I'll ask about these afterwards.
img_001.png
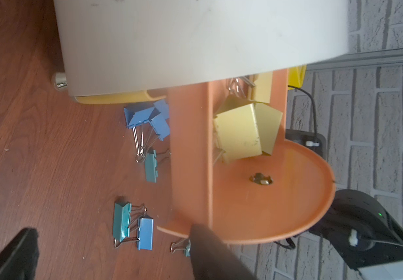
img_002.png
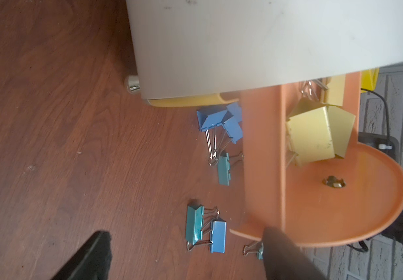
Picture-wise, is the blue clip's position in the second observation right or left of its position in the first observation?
Right.
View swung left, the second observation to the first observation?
No.
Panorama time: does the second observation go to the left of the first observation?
Yes.
